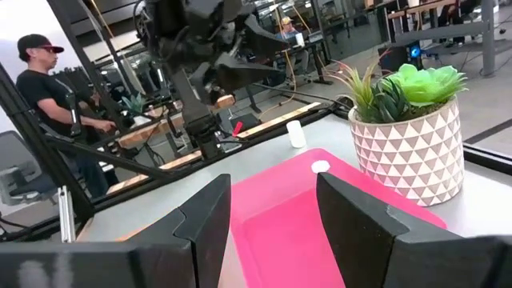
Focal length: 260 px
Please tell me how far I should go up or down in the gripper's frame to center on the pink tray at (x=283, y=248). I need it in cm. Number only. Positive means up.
-20.3

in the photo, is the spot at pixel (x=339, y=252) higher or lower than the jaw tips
Lower

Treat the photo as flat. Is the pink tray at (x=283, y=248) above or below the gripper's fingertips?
Below

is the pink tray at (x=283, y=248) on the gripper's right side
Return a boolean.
True

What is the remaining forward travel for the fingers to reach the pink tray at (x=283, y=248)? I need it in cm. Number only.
18.2

